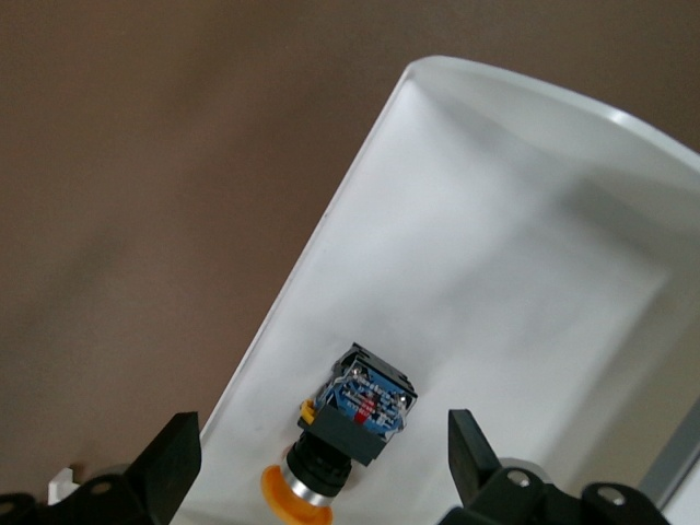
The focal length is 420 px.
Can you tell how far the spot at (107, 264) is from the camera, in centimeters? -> about 41.9 centimeters
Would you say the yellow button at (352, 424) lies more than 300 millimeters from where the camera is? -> nope
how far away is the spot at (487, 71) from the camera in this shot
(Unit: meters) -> about 0.161 meters
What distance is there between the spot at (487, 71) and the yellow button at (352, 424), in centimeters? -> about 15.3 centimeters
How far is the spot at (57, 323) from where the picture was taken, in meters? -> about 0.425 meters
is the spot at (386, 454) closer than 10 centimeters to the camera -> nope
